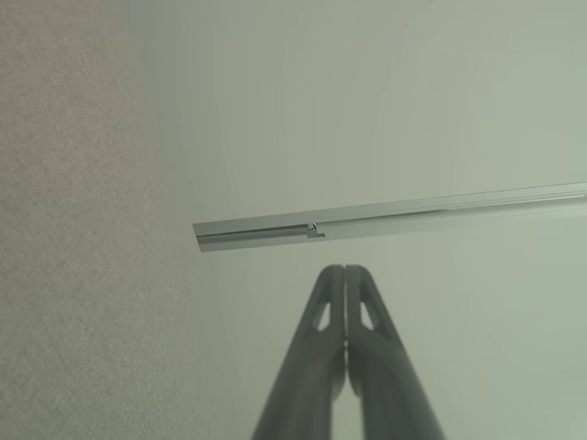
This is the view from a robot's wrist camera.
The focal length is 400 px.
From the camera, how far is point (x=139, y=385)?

Roughly 28.4cm

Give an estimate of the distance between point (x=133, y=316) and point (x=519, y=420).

Roughly 77.5cm

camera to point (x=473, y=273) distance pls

Roughly 57.1cm

